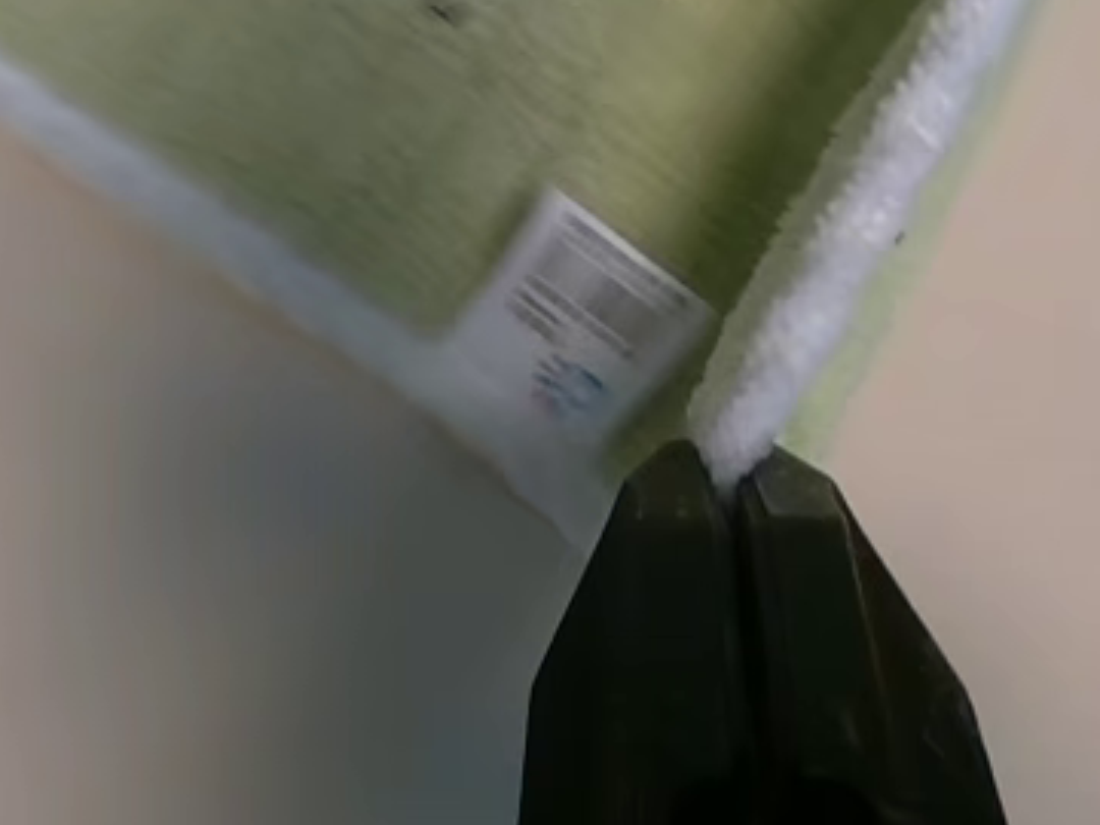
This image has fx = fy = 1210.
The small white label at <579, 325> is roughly 2.5 centimetres across.
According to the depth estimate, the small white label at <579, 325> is 16.0 centimetres from the camera.
